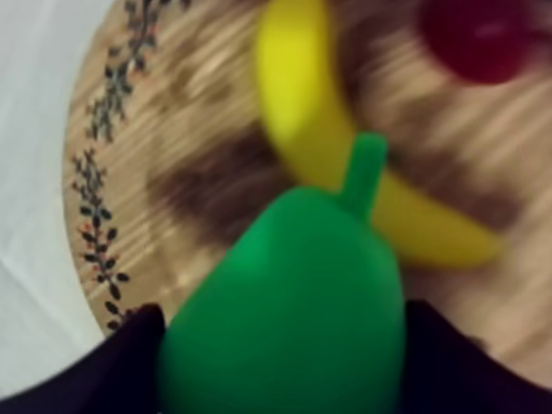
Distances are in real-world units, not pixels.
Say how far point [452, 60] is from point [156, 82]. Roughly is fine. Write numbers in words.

thirteen centimetres

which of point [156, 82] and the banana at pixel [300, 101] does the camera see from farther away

point [156, 82]

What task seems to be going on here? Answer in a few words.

Picking up or placing toy-like fruit

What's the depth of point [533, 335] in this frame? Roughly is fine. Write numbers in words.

twenty-one centimetres

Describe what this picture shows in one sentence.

A blurry close-up shows a green pear-shaped object with a stem near dark gripper fingers, above a round wood-toned surface with a leafy border, a yellow banana and a dark red round object.

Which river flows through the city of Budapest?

The Danube

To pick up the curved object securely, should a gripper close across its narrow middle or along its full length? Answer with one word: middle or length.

Middle

